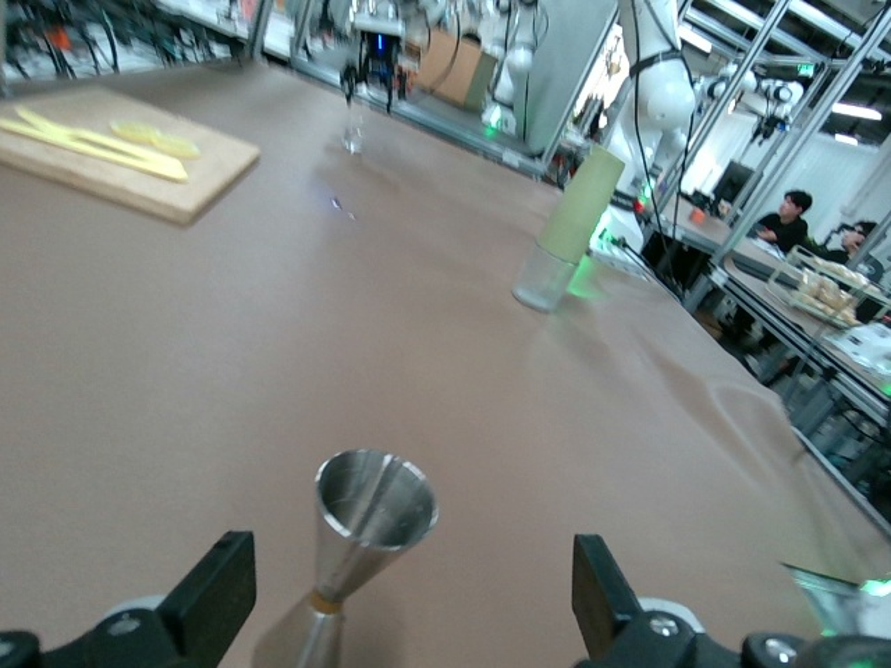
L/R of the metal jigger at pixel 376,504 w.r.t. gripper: Left.
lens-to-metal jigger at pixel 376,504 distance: 217 mm.
